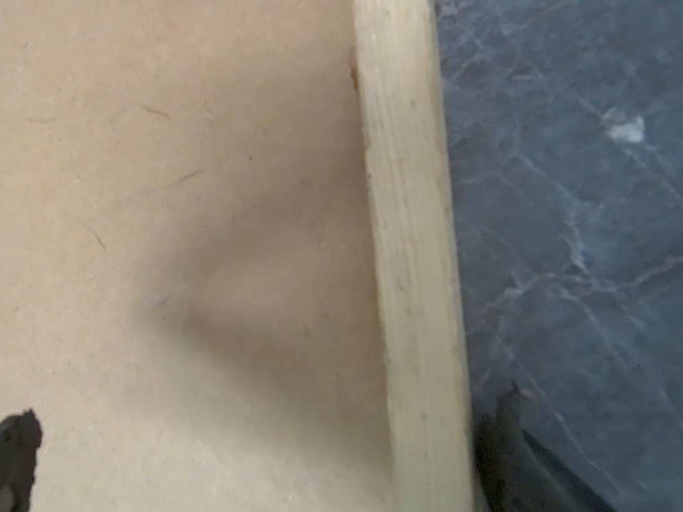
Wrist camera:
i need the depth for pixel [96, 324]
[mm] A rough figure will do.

125 millimetres

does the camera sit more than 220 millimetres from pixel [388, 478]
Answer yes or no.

no

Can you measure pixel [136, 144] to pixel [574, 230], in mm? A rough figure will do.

105 millimetres

